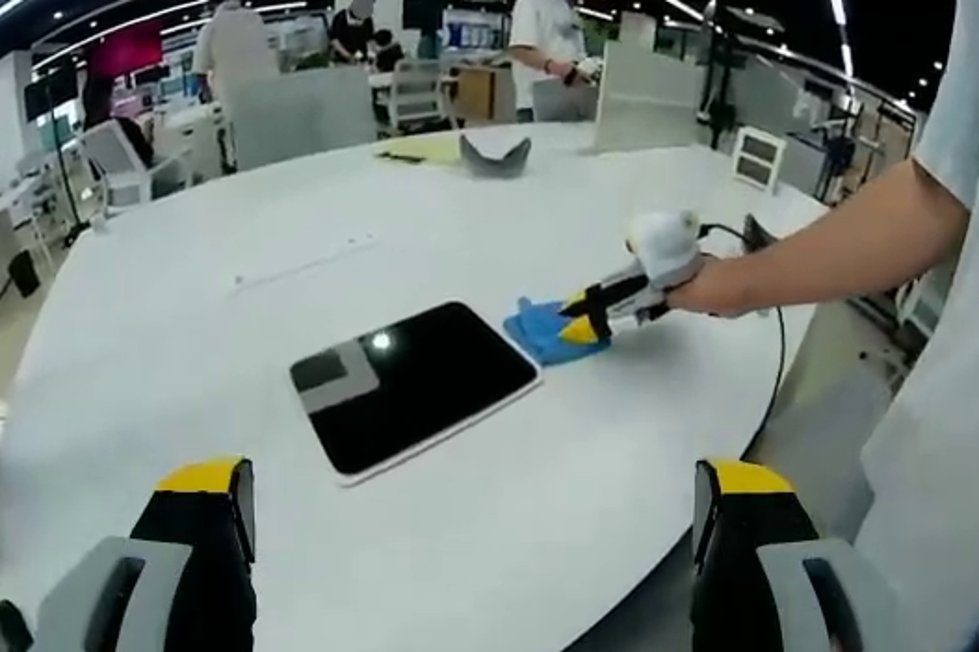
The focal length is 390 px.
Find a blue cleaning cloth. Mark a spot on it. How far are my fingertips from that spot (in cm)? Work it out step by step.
Where the fingertips would meet: pixel (458, 444), depth ~ 12.4 cm
Blue cleaning cloth: pixel (535, 327), depth ~ 45.4 cm
Forward = object depth - fingertip depth = 45.4 - 12.4 = 33.0 cm
Right of the fingertips ~ 8.4 cm
Down from the fingertips ~ -0.9 cm
Total distance = sqrt(forward**2 + right**2 + down**2) = sqrt(33.0**2 + 8.4**2 + (-0.9)**2) = 34.1 cm
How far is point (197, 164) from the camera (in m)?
2.043
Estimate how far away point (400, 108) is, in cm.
282.9
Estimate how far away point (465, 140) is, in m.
0.907
